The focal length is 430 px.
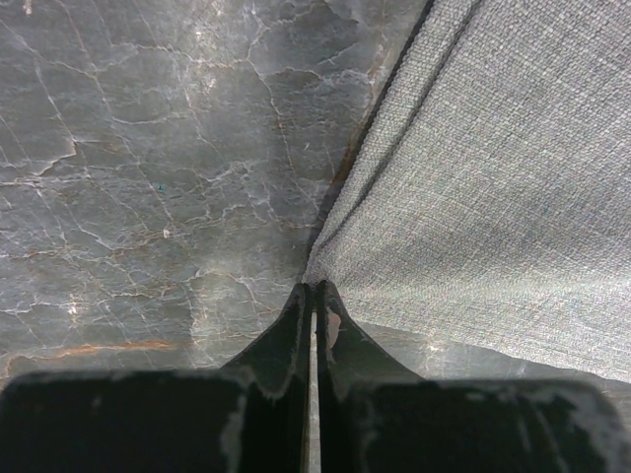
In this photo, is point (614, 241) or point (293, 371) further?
point (614, 241)

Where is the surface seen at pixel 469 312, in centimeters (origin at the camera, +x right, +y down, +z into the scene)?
(6.0, 3.0, 16.5)

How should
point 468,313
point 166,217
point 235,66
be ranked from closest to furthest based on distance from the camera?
point 235,66 → point 166,217 → point 468,313

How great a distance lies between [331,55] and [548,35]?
54mm

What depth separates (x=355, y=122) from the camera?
11.9 cm

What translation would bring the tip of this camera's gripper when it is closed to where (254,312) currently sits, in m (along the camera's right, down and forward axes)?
(-0.024, 0.011, 0.021)

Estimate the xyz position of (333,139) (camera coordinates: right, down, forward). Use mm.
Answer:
(5, -28, 122)

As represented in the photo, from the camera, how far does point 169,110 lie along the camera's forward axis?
0.117 meters

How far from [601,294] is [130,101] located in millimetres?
174

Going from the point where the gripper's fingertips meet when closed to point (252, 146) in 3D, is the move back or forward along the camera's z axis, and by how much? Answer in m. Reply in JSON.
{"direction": "back", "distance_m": 0.026}

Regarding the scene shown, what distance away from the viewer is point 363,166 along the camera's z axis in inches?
4.96

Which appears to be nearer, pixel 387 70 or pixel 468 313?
pixel 387 70

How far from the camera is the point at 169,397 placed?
0.107ft

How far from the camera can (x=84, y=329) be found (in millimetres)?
178

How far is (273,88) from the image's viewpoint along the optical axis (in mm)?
112

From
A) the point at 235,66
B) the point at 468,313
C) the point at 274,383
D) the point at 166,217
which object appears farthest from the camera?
the point at 468,313

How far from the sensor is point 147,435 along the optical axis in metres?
0.031

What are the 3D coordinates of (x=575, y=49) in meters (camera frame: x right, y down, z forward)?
(0.065, -0.047, 0.105)

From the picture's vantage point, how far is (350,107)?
0.116 meters

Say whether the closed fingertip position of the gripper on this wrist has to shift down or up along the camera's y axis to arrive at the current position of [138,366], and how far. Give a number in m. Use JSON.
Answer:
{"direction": "down", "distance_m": 0.040}

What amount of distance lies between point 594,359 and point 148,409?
21.0 centimetres

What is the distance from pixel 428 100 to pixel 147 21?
0.073 m

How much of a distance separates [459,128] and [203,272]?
10.0 centimetres

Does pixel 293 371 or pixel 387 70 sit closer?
pixel 293 371

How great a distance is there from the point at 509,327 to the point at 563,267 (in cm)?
3.6

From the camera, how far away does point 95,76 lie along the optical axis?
0.364 ft

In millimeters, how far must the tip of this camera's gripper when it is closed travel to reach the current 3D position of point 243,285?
29
